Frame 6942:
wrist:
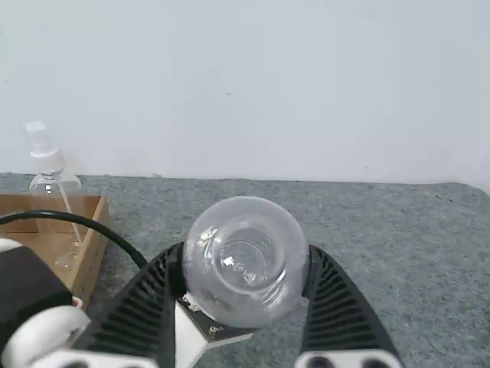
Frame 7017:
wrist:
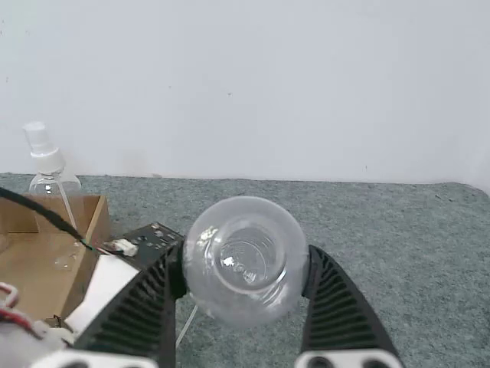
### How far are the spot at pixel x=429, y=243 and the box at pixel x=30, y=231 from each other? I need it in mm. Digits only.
506

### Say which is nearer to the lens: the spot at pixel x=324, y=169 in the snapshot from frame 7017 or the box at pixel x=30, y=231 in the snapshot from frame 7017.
box at pixel x=30, y=231 in the snapshot from frame 7017

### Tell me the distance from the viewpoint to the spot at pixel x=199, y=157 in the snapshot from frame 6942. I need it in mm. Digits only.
528

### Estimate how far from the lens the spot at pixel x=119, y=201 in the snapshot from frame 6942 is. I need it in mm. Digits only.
479

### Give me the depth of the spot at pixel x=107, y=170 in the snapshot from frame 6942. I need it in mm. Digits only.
524

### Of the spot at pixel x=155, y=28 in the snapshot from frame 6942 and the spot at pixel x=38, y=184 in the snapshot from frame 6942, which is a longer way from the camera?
spot at pixel x=155, y=28 in the snapshot from frame 6942

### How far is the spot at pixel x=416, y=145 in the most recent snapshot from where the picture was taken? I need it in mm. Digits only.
550

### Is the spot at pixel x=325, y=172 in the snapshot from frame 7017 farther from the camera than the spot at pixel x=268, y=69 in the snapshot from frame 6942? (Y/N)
Y

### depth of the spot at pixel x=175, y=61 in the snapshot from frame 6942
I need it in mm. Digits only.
448

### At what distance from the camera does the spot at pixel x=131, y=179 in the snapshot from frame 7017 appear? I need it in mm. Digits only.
527

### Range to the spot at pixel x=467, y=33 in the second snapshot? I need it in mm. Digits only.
458

